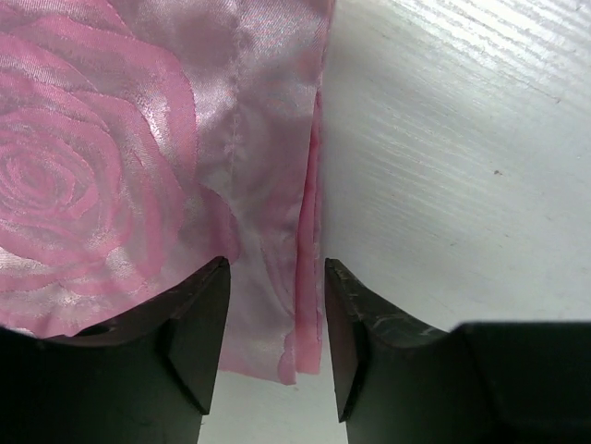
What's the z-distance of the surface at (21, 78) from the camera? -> Around 5.4 inches.
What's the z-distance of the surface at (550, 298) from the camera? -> Around 5.9 inches.
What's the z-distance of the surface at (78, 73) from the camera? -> Around 5.3 inches.
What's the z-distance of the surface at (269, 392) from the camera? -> Around 8.4 inches.
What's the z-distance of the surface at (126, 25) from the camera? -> Around 4.9 inches.
